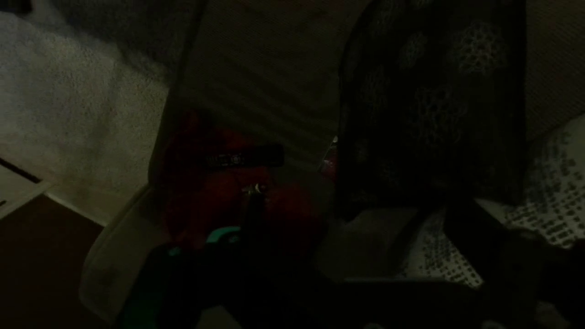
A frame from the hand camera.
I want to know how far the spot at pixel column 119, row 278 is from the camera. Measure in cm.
94.8 cm
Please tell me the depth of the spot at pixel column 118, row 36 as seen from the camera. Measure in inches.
50.2 in
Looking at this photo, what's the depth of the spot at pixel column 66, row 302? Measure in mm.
1367 mm
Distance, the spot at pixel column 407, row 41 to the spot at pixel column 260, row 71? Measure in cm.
41.3 cm
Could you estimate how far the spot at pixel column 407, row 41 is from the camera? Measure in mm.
470 mm
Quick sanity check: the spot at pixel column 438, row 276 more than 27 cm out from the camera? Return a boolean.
True
